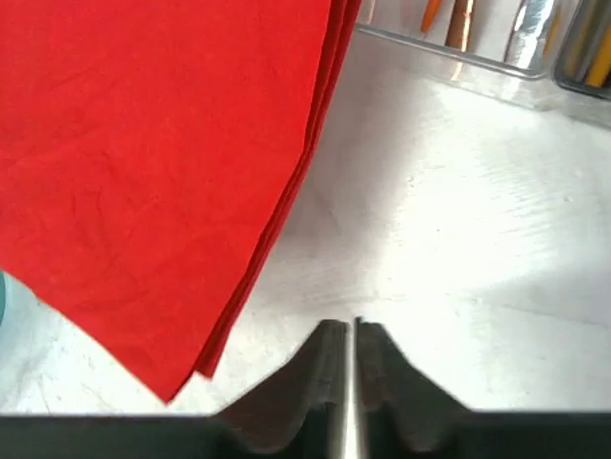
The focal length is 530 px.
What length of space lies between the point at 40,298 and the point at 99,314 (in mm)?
38

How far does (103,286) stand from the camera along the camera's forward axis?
237 millimetres

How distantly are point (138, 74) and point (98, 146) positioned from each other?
41 millimetres

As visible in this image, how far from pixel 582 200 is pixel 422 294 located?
0.08 meters

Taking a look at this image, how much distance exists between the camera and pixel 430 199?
9.92 inches

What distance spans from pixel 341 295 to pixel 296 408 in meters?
0.19

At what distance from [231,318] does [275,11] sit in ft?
0.38

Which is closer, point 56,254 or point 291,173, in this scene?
point 291,173

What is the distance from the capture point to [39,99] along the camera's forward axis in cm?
30.7

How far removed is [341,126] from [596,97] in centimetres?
13.2

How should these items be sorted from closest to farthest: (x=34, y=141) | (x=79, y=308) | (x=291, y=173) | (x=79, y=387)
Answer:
1. (x=291, y=173)
2. (x=79, y=308)
3. (x=34, y=141)
4. (x=79, y=387)

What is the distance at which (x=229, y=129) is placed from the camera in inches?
8.44

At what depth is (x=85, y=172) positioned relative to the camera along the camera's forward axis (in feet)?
0.87

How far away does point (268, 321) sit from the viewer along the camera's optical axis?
291mm

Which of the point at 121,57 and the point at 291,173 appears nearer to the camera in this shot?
the point at 291,173

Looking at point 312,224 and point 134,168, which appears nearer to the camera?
point 134,168

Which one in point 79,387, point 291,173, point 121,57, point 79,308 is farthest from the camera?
point 79,387

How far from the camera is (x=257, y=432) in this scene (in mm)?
70

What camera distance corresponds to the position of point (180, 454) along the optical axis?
0.04 metres

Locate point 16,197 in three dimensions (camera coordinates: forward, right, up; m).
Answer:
(0.279, -0.145, 0.015)

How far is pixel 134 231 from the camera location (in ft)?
0.78

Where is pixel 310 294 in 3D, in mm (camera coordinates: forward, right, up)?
(280, 3, -35)

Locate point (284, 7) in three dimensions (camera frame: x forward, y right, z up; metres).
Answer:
(0.200, -0.007, 0.081)
